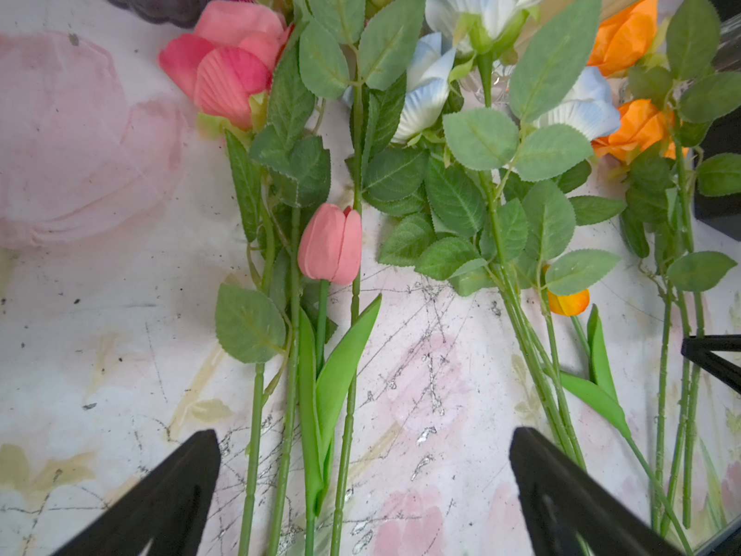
How far is the thin green flower stem at [294, 296] from me, looking through this camera?
1. 12.8 centimeters
2. 18.8 centimeters
-> 2.
Determine the lateral and vertical displacement of the end effector required to align it with the pink tulip at [331, 236] in the tool frame.
1. left 1.8 centimeters, up 2.6 centimeters
2. left 1.8 centimeters, down 2.6 centimeters
-> 1.
How far does the hand have to reach forward to get level with the pink tulip at [331, 236]?
1. 21.8 centimeters
2. 10.0 centimeters
-> 2.
Can you confirm the jaws are lined up with the thin green flower stem at [294, 296] to within 3.1 centimeters?
1. No
2. Yes
-> 1.
